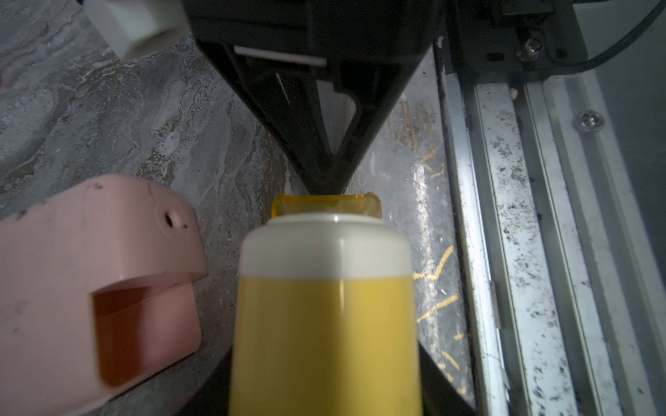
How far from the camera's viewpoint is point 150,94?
15.8cm

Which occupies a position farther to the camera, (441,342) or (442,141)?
(442,141)

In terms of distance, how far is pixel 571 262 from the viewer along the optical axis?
0.116 meters

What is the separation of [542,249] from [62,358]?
0.197m

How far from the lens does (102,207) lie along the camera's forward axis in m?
0.083

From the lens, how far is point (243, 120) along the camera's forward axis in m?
0.148

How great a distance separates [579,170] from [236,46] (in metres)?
0.175

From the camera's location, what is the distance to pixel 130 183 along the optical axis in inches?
3.74

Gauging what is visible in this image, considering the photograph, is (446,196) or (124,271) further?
(446,196)

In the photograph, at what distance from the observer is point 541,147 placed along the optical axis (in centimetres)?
13.1

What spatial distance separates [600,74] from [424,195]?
0.127 m

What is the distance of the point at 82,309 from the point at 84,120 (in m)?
0.146

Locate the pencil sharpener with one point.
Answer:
(324,306)

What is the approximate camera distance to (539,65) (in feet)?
0.435

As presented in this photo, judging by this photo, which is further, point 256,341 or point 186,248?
point 186,248

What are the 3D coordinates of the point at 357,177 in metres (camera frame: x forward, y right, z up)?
(0.134, 0.017, 0.010)

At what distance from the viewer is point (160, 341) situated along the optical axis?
0.386 feet

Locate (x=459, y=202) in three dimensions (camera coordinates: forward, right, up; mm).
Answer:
(127, 72, -3)
